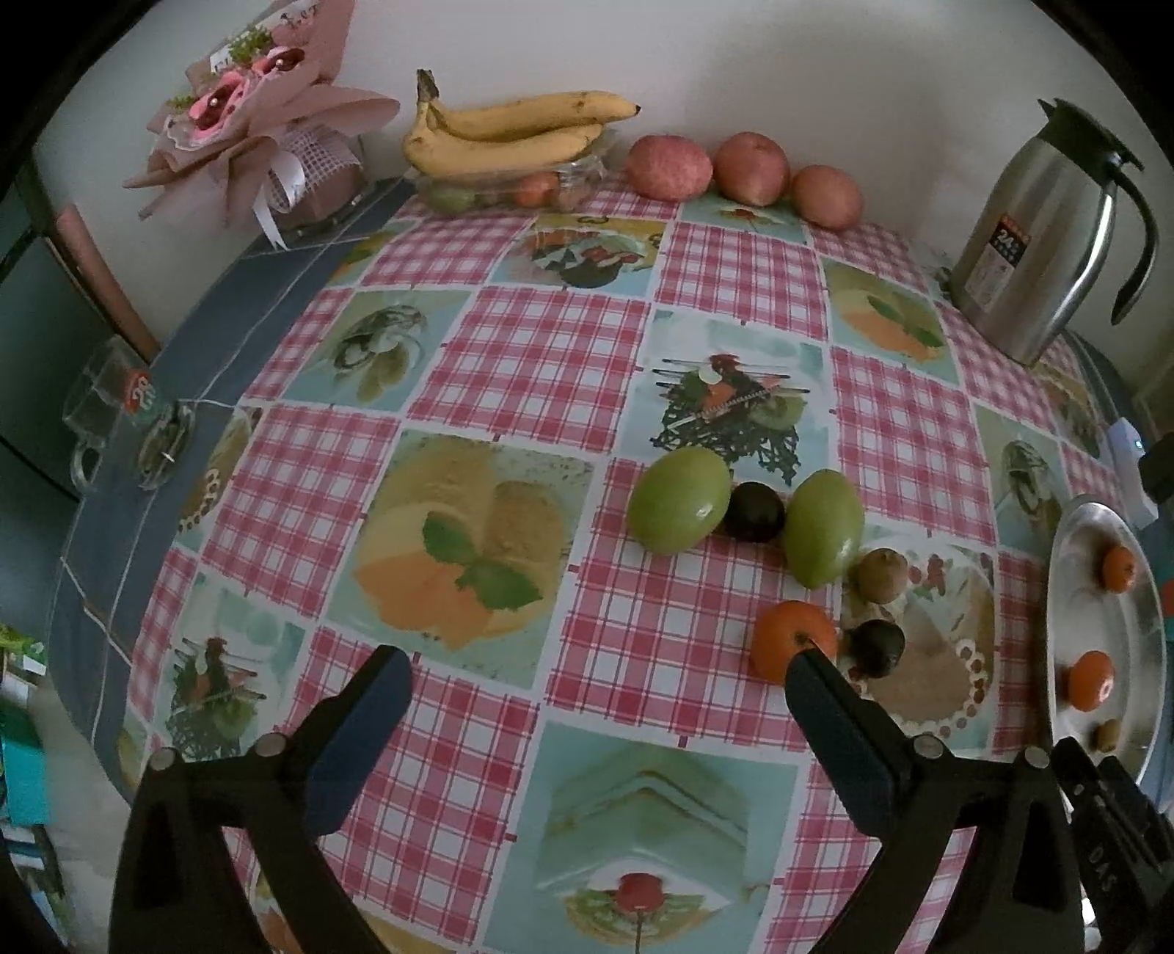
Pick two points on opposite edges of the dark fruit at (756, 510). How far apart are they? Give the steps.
True size ≈ 2.8 cm
Edges: (747, 542), (765, 484)
Size in pixels = √((765 − 747)² + (542 − 484)²) = 61 px
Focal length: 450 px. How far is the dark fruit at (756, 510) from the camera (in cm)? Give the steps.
Distance from the camera = focal length × true size / size in pixels = 450 × 2.8 / 61 = 20.7 cm
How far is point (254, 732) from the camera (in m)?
0.168
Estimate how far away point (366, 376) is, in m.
0.265
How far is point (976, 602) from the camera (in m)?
0.186
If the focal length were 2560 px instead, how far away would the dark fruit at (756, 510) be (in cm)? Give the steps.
Distance from the camera = focal length × true size / size in pixels = 2560 × 2.8 / 61 = 117.5 cm
